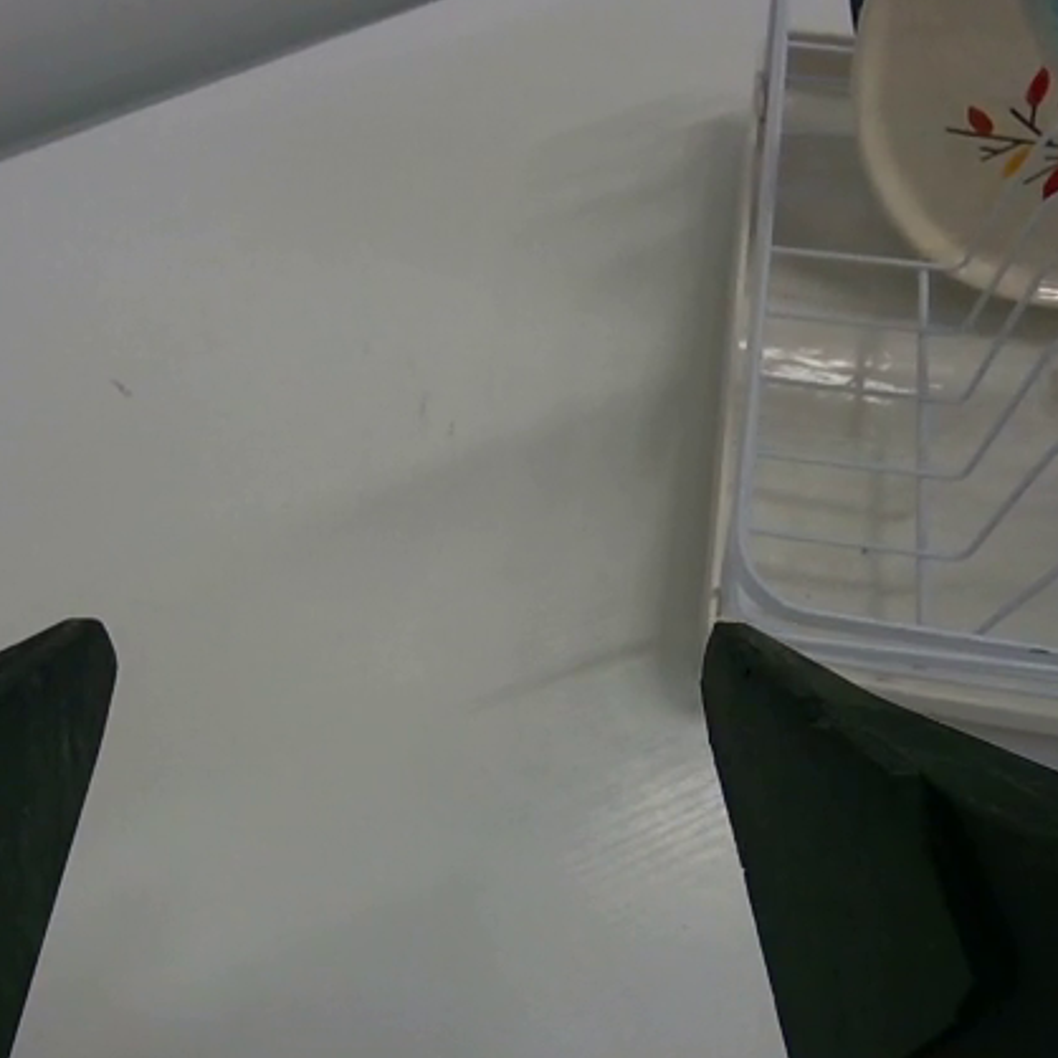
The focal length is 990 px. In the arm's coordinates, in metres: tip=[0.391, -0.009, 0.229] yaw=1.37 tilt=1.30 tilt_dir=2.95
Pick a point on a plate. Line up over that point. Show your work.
Plate: pixel (1036, 193)
Going straight down, the gripper lands at: (468, 831)
Error right in the picture ≈ 0.211 m
Error up in the picture ≈ 0.204 m
Picture right, in the arm's axes = (cos(yaw), sin(yaw)) = (cos(1.37), sin(1.37)) = (0.199, 0.980)
Picture up, in the arm's axes = (-sin(yaw), cos(yaw)) = (-0.980, 0.199)
Move = error right · picture right + error up · picture up = 0.211 · (0.199, 0.980) + 0.204 · (-0.980, 0.199) = (-0.158, 0.247) m
Target = tip + move = (0.391, -0.009) + (-0.158, 0.247) = (0.233, 0.238) m
Length of the move = √((-0.158)² + 0.247²) = 0.293 m
Lined up before moving (within 0.02 m)? 0.293 ≥ 0.02, so no
